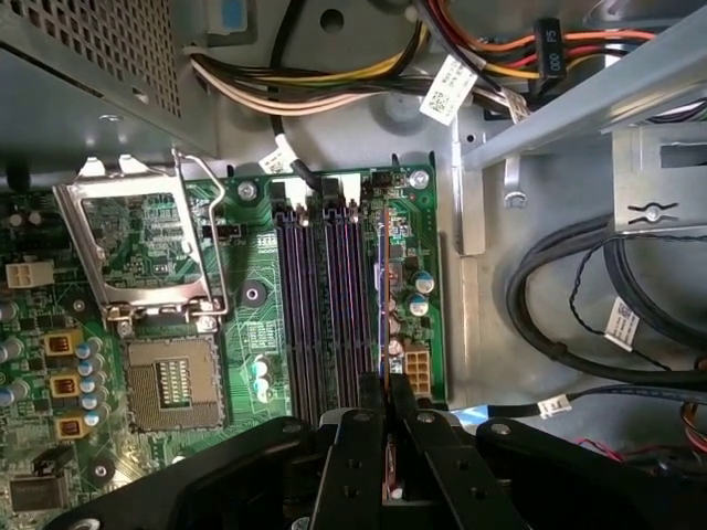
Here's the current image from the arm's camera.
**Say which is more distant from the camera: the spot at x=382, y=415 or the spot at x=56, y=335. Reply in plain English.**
The spot at x=56, y=335 sits farther back.

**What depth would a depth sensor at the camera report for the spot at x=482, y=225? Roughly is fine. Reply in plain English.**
It's 191 millimeters away.

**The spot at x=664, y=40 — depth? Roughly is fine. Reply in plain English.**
About 67 millimeters.

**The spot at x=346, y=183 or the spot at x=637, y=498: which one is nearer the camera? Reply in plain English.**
The spot at x=637, y=498, I think.

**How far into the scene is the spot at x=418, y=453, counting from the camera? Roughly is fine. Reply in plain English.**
98 millimeters.

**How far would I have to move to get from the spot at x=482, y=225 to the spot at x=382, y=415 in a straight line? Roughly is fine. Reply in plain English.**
They're about 102 millimeters apart.

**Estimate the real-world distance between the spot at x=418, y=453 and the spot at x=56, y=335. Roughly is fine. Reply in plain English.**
It comes to 160 millimeters.

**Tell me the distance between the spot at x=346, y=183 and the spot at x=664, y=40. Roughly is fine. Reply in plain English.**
112 millimeters or so.

